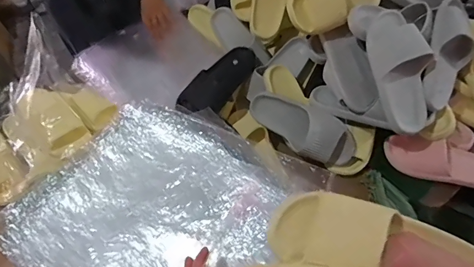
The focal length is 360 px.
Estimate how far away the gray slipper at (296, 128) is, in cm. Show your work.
Edges: (249, 108), (355, 149)
True span across the line of sight ≈ 26.5 cm
Span in pixels = √((355 - 249)² + (149 - 108)²) = 114 px
Depth = focal length × true span / span in pixels = 360 × 26.5 / 114 = 83.7 cm
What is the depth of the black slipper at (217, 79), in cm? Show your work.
Edges: (248, 47), (191, 111)
True span across the line of sight ≈ 22.5 cm
Span in pixels = √((248 - 191)² + (111 - 47)²) = 86 px
Depth = focal length × true span / span in pixels = 360 × 22.5 / 86 = 94.2 cm
